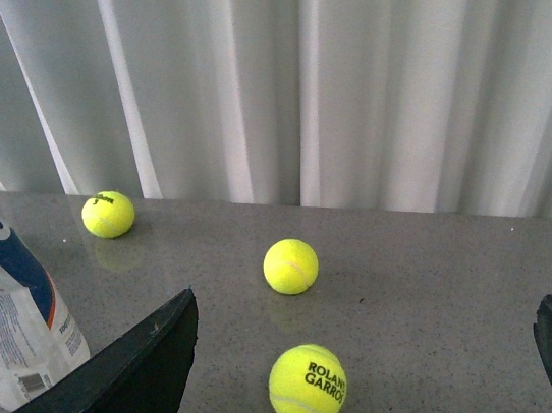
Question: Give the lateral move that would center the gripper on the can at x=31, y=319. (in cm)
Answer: 20.7 cm to the left.

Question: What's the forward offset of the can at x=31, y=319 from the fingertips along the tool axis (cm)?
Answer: About 12.1 cm.

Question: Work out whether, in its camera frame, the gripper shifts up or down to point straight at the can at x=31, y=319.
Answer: Down.

